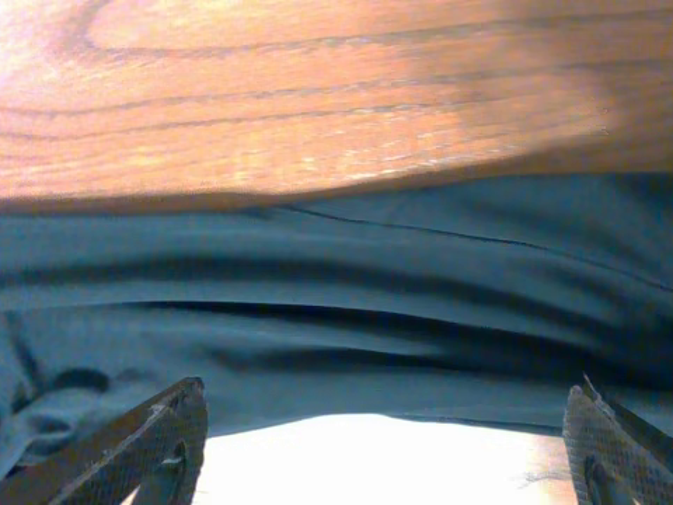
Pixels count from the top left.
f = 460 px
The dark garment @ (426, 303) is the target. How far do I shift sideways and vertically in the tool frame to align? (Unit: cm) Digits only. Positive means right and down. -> [1.6, 3.0]
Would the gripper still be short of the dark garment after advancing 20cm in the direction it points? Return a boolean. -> false
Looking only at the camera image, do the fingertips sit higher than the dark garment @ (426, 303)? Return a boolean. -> false
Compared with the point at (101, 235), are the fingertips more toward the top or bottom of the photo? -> bottom
